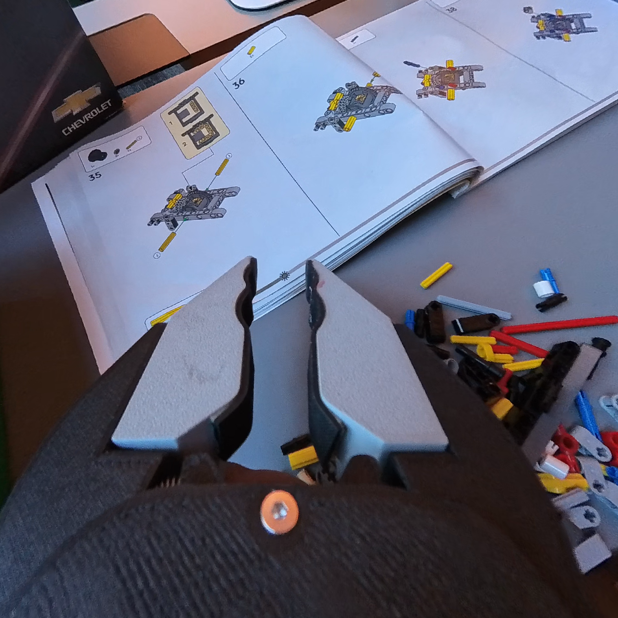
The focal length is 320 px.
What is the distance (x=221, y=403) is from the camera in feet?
0.23

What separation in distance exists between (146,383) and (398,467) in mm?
58

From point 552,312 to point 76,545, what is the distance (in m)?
0.23

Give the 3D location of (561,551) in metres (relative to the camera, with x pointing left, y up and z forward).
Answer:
(-0.038, -0.037, 0.055)

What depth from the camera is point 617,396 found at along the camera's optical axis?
0.562 ft

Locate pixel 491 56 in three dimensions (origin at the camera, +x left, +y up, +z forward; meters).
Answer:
(-0.150, 0.215, 0.269)

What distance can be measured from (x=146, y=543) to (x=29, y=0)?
0.29 meters

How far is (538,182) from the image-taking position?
0.748 ft

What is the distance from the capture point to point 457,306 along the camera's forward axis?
0.631 feet

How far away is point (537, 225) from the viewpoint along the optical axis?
0.707 feet

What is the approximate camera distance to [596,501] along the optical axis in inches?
6.44

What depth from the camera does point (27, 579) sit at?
4.5cm

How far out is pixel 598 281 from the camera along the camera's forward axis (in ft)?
0.66

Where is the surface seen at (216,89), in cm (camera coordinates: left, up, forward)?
(7.5, 17.5, 23.4)

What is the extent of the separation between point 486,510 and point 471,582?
0.046 ft

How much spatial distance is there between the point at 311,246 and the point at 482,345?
0.11m

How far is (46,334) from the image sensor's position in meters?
0.18
